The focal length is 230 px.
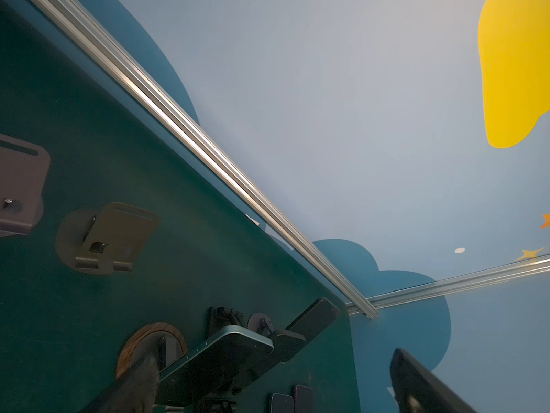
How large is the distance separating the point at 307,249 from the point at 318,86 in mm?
362

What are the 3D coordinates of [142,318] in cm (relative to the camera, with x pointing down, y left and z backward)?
(14.1, 17.9, -29.9)

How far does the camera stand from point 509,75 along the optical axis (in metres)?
0.356

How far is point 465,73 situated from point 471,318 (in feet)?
2.156

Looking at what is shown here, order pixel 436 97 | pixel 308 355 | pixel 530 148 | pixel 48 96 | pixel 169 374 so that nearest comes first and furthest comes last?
pixel 169 374
pixel 48 96
pixel 436 97
pixel 530 148
pixel 308 355

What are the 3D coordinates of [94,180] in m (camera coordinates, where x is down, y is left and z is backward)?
(-0.033, 0.253, -0.324)

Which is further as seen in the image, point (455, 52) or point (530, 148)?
point (530, 148)

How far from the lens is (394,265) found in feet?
2.282

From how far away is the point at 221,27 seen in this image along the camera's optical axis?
1.123 ft

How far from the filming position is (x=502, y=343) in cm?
60.0

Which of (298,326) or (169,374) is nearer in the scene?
(169,374)

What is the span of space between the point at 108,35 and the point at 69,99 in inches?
4.01

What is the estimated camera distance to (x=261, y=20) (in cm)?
33.5

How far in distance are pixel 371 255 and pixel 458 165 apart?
1.008ft

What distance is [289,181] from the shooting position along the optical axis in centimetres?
51.2

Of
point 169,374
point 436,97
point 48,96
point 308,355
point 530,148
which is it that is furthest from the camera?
point 308,355

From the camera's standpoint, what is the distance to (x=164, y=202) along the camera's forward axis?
1.321 feet

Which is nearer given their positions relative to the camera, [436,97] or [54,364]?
[54,364]

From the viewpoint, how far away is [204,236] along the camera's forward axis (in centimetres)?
44.2

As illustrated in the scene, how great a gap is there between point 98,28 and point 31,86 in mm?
112

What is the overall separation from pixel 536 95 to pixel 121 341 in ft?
2.212

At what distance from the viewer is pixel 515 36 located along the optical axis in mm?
328

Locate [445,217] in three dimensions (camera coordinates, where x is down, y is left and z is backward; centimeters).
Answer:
(2.8, -41.0, -55.5)
